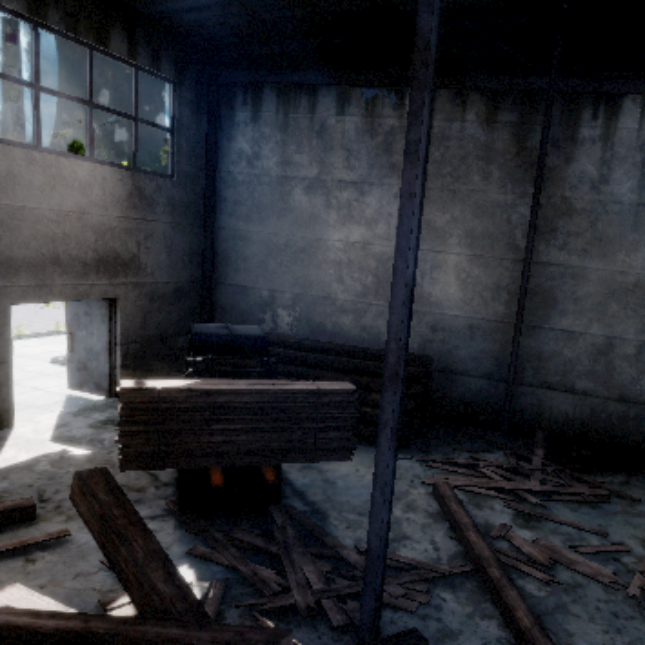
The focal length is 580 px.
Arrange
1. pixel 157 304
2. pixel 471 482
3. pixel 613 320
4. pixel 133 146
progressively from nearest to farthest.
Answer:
pixel 471 482 → pixel 613 320 → pixel 133 146 → pixel 157 304

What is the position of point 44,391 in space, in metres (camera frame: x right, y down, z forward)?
(-6.02, 1.60, 14.10)

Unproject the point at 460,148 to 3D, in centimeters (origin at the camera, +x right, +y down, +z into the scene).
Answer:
(301, -371, 1242)

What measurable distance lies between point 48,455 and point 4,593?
18.4ft

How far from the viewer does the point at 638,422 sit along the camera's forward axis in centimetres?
1114

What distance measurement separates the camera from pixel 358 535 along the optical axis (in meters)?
7.70

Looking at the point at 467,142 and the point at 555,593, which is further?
the point at 467,142

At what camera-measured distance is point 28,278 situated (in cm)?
1132

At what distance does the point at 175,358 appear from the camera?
49.1 ft

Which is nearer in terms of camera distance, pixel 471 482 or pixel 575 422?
pixel 471 482

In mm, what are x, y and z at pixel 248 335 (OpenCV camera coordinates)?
(-1035, 214, 8926)

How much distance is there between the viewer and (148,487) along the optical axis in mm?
8999

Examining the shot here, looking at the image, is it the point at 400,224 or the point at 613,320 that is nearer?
the point at 400,224

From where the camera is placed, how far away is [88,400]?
13585 mm

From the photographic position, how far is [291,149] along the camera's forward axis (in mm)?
14233

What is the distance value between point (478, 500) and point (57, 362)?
12334 millimetres

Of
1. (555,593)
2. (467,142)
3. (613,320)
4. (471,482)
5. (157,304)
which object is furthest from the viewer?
(157,304)

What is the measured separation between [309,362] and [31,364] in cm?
817

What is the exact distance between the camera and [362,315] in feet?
45.2

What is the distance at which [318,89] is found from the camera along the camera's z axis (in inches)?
543

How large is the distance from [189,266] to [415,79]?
11.2 metres

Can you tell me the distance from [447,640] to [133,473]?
578 cm

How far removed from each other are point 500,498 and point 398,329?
560 cm
